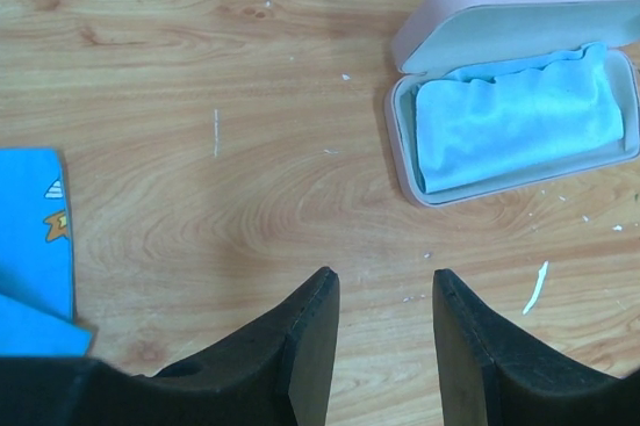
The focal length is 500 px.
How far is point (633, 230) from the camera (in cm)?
32.1
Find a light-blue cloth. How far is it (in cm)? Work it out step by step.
Position in the image: (512, 115)
Edge pixels: (501, 61), (527, 166)
Span in the image = √((527 − 501)² + (166 − 61)²) = 108 px
Real span ≈ 5.9 cm
Depth = focal length × real span / span in the image = 500 × 5.9 / 108 = 27.3 cm
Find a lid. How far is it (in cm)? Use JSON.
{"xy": [519, 20], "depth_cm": 22.6}
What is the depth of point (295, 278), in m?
0.246
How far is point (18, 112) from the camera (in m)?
0.208
